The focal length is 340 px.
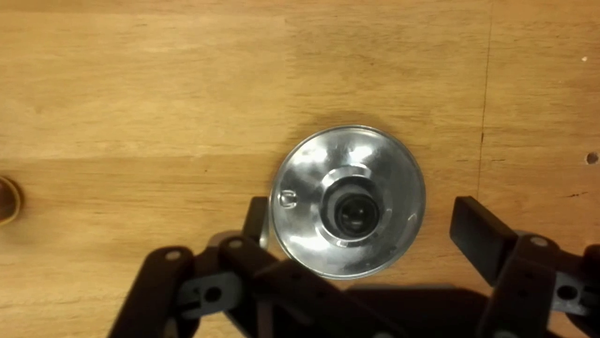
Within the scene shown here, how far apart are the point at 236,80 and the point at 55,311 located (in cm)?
17.5

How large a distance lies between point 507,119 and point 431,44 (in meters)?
0.068

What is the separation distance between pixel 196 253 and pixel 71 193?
0.078m

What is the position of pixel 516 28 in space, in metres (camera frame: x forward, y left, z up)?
(0.206, -0.129, 0.085)

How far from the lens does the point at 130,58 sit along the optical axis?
189 millimetres

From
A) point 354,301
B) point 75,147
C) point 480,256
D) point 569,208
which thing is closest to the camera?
point 354,301

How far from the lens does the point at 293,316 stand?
3.25 inches

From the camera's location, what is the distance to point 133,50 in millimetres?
189

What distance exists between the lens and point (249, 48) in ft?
0.636

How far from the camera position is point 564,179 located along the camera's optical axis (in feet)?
0.737

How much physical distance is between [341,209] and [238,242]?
0.304ft

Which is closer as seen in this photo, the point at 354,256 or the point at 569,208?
the point at 354,256

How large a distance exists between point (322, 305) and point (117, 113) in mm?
168

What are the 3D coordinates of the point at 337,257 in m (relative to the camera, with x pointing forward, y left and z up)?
(0.205, -0.022, -0.052)

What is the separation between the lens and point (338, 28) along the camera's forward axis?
197mm

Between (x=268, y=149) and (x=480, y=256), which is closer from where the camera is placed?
(x=480, y=256)

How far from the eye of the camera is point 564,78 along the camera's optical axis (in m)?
0.214

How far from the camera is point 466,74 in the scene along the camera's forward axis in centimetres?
20.7

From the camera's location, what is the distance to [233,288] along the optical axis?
0.113 meters

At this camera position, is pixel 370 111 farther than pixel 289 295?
Yes

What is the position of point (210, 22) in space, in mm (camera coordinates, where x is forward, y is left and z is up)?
(190, 50, 82)

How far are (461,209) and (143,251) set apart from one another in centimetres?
17.6

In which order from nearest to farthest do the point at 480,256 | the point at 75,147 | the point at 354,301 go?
the point at 354,301
the point at 480,256
the point at 75,147
